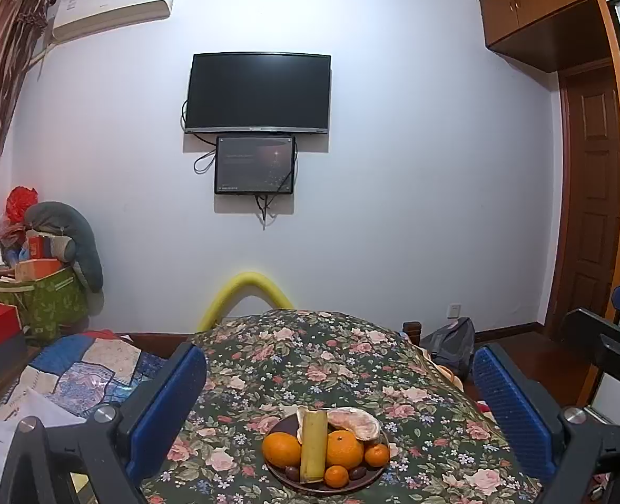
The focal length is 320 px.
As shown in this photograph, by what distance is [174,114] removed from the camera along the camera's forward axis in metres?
1.520

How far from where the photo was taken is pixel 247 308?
1734 mm

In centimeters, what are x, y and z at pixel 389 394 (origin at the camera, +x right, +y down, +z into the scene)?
(16.3, 30.1, 62.5)

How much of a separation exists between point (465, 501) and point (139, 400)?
1.534 feet

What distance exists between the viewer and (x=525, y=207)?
6.187ft

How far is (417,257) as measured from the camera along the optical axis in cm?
184.0

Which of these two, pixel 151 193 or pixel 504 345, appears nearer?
pixel 151 193

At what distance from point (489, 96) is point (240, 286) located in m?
1.947

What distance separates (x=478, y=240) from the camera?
187.9 centimetres

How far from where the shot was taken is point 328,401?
0.605m

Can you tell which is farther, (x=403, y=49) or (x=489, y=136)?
(x=489, y=136)

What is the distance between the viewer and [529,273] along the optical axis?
1.998 m

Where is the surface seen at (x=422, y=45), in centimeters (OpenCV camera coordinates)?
(65.3, -127.1, 160.2)

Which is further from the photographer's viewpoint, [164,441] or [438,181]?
[438,181]

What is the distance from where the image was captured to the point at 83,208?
1523mm

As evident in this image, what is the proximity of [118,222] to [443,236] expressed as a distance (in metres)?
1.889

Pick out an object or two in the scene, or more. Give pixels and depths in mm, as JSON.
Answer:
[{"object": "floral tablecloth", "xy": [288, 368], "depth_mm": 732}, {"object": "yellow-green stalk", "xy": [314, 445], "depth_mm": 387}]

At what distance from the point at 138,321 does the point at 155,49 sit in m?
1.560
